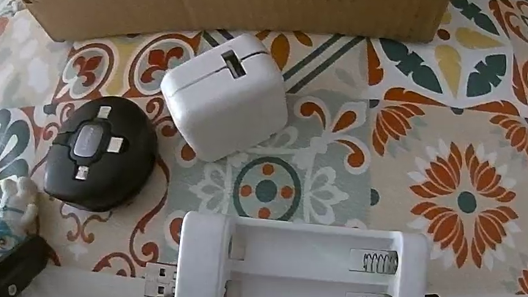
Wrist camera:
How wide do my fingers need to spread to hold the white USB battery charger at <224, 98>?
A) 4.2 cm
B) 2.2 cm
A
The white USB battery charger at <224, 98> is how far from the camera?
A) 43.2 cm
B) 23.7 cm
C) 7.1 cm
D) 13.0 cm
D
How far is the little white-and-blue figurine at <13, 220> from where the picture was taken?
A) 7.8 cm
B) 14.9 cm
C) 4.1 cm
D) 28.4 cm
B
